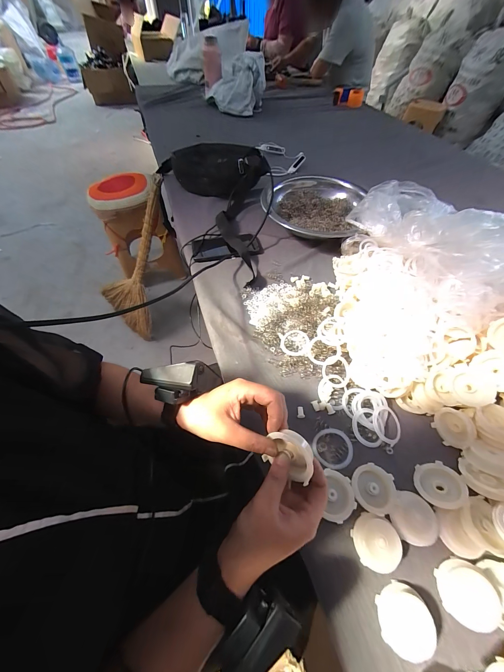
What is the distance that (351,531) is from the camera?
29.9 centimetres

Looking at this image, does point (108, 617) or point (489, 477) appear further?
point (489, 477)

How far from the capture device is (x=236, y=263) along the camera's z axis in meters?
0.578

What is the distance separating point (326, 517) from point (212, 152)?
2.985ft

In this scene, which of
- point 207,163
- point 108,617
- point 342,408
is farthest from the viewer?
point 207,163

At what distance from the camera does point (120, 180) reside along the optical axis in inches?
47.71

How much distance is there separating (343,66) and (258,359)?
2353 millimetres

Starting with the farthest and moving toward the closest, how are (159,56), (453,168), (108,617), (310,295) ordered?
1. (159,56)
2. (453,168)
3. (310,295)
4. (108,617)

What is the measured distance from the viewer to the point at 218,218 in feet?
2.115

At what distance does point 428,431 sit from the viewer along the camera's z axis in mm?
372

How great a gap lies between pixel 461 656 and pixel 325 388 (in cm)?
29.6

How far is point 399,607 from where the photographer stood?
0.842 ft

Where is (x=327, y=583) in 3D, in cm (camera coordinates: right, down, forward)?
(8.6, 28.3, 27.7)

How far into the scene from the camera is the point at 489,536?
276mm

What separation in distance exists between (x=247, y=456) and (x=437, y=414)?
0.361 m

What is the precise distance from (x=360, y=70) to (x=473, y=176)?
1584mm

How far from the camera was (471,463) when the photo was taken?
1.027 feet

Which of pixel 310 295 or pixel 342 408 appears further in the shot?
pixel 310 295

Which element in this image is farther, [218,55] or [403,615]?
[218,55]

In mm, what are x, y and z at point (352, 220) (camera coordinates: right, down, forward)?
(238, -275, 575)

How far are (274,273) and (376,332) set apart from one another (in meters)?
0.252

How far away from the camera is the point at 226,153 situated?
0.709m

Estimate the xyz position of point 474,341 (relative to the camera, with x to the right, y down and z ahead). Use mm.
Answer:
(359, 9, 391)
